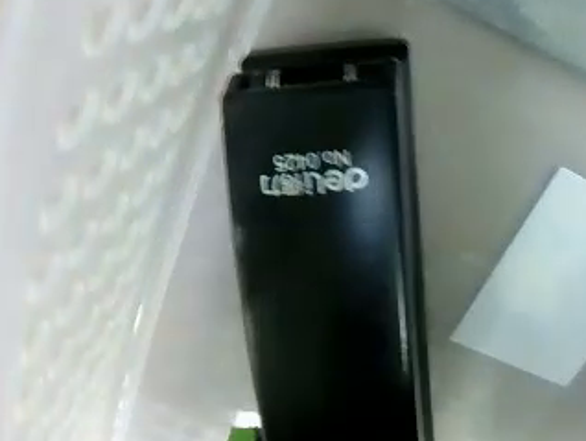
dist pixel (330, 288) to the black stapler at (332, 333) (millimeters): 8
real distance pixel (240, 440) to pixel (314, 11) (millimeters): 88
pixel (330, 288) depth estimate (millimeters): 108
